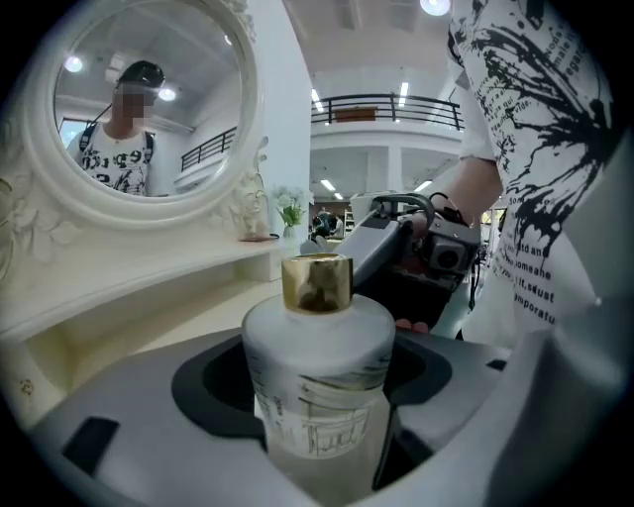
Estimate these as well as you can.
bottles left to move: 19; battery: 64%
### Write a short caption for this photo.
Gold-capped bottle beside a white dressing table

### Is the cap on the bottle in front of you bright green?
No, the cap is gold.

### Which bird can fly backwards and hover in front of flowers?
The hummingbird

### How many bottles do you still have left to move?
I have 19 bottles left to move.

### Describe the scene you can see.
A frosted bottle with a shiny gold cap is between the grey parts of a gripper. To the left is ornate cream-white furniture with a round mirror reflecting a person in a cap, and to the right someone in a white top with black splatter print is close by. Behind them is a bright indoor space with an upper level and a dark railing.

### Is the spot at pixel (343, 179) nearer the camera than the spot at pixel (252, 298), or is it the reverse?
spot at pixel (252, 298)

### How far is the small bottle located at (317, 386) from me, looking through this camera (inches)? Digits only.
2.3

### what is distance of the spot at pixel (323, 323) to the camera
Measure in inches. Digits only.
3.1

